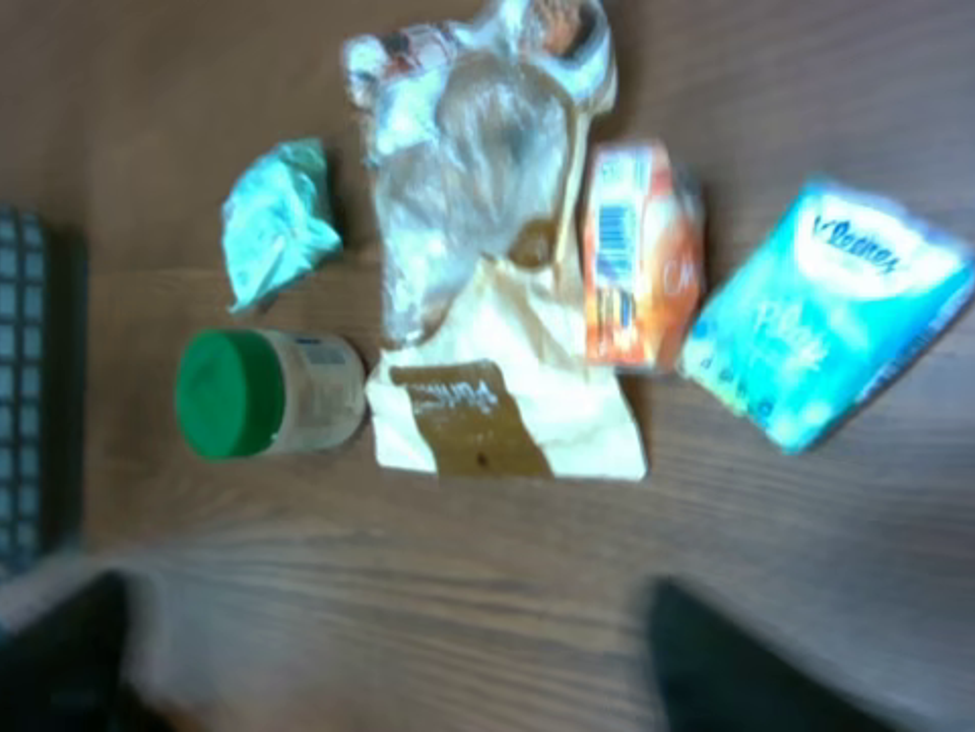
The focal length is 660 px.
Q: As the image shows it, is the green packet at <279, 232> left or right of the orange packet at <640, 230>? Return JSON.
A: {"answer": "left"}
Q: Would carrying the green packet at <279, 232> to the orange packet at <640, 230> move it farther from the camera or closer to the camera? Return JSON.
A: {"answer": "closer"}
